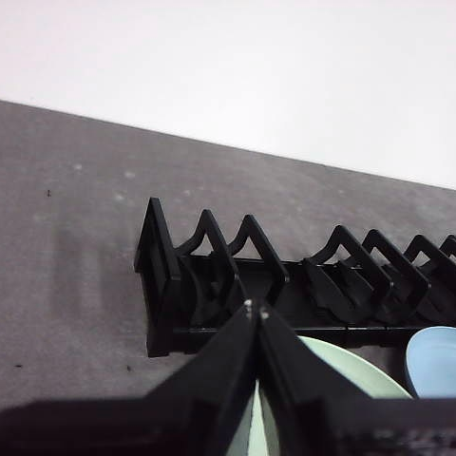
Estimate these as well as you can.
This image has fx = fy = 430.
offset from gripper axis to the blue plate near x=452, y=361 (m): 0.20 right, 0.22 down
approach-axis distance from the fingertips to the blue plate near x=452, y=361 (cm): 27
